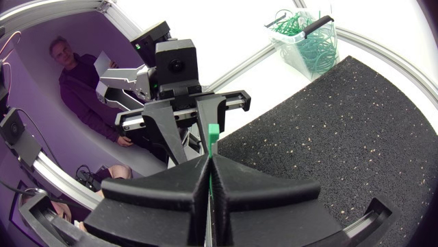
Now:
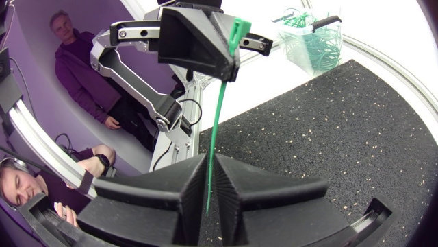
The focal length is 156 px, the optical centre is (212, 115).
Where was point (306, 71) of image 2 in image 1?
[304, 74]
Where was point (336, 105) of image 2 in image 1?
[334, 109]
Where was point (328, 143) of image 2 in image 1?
[326, 151]
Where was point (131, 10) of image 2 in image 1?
[126, 33]
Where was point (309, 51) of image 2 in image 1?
[304, 55]
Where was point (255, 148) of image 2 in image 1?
[259, 160]
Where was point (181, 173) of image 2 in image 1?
on the gripper
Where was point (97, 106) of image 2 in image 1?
[108, 126]
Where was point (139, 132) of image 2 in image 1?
[152, 145]
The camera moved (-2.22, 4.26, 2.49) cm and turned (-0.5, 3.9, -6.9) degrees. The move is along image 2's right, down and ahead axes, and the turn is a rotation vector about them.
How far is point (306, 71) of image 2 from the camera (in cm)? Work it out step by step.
Same point in image 1: (304, 74)
Lens distortion: too large to triangulate
Depth by eye ~ 42.5 cm
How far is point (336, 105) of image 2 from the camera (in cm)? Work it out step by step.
Same point in image 1: (334, 109)
Lens distortion: too large to triangulate
Depth by eye ~ 28.7 cm
